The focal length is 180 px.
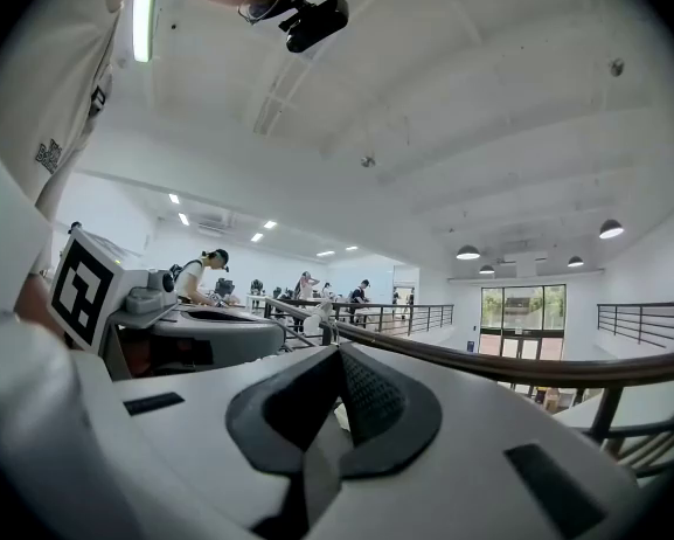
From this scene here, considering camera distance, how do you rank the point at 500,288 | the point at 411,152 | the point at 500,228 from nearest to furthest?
1. the point at 411,152
2. the point at 500,228
3. the point at 500,288

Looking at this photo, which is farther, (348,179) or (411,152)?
(348,179)

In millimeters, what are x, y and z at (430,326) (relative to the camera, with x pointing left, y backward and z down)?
(-3582, -6200, 2221)

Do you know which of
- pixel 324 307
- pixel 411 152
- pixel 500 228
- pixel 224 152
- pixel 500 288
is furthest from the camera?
pixel 500 288

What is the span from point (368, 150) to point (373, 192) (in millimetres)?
1067

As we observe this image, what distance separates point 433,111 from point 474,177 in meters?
1.92

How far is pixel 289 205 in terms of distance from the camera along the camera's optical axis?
277.6 cm

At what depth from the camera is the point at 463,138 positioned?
214.5cm

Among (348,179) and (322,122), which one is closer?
(322,122)

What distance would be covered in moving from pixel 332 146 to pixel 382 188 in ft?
5.62

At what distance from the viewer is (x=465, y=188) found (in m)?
3.35

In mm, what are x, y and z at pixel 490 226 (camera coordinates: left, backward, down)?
(-4698, -4280, -1284)

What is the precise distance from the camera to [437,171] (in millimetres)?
3069

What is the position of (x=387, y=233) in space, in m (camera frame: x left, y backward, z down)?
(-1.250, -4.216, -0.910)

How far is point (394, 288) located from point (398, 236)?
274.6 cm

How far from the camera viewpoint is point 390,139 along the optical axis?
256.1cm

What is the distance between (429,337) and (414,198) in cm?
452.9

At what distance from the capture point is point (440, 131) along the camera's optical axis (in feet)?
7.06

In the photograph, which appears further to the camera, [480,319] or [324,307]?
[480,319]

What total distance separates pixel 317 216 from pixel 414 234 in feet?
10.44

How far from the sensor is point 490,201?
11.270 feet

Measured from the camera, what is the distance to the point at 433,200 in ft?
13.30

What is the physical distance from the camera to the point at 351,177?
3449 mm
